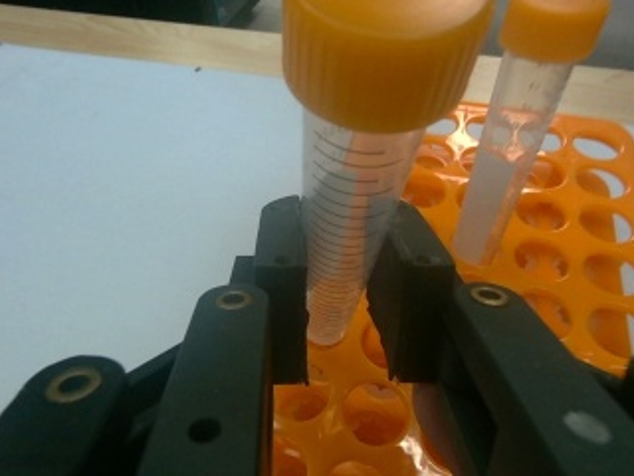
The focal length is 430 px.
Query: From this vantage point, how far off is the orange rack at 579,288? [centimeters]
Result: 14.6
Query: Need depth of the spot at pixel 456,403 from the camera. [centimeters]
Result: 7.2
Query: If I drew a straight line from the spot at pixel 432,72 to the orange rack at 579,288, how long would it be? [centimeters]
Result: 12.9
